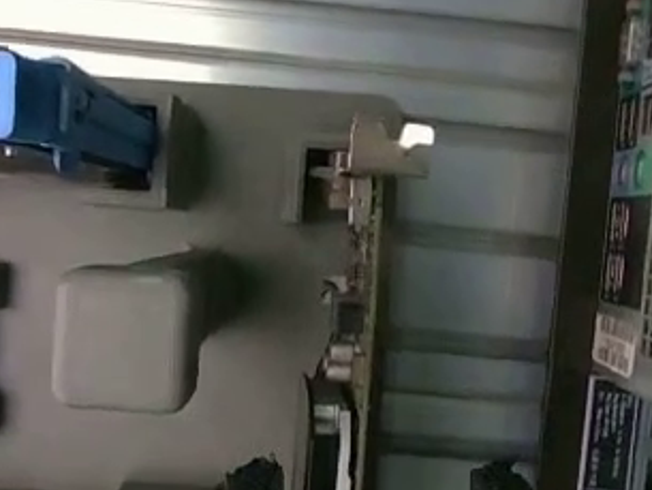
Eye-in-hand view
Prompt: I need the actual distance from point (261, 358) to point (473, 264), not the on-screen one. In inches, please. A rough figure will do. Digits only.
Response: 3

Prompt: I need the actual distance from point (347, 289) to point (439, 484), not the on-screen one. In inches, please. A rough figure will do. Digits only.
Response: 4

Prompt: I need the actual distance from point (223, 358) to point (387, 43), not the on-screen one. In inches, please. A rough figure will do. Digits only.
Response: 5

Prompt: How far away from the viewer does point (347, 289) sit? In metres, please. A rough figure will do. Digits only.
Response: 0.28

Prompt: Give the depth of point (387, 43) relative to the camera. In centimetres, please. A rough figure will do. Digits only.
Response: 32

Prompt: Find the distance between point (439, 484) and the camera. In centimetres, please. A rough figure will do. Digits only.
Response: 32

